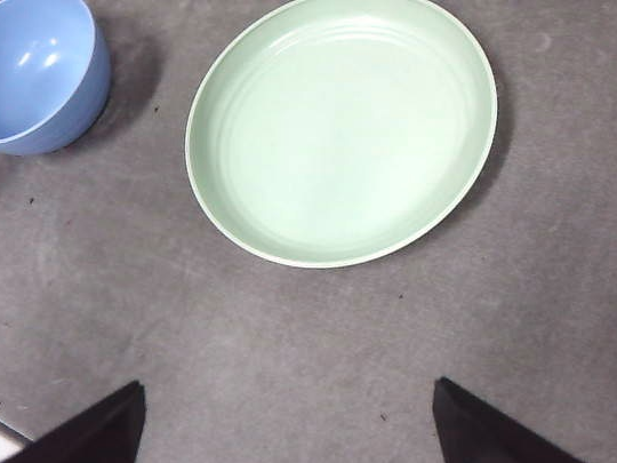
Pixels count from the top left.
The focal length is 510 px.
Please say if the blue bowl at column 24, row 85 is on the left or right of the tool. Left.
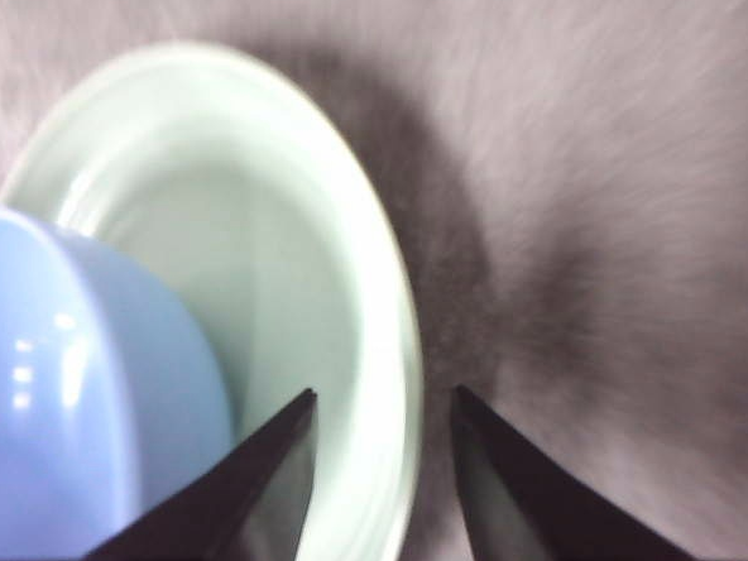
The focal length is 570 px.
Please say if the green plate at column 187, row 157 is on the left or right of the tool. Left.
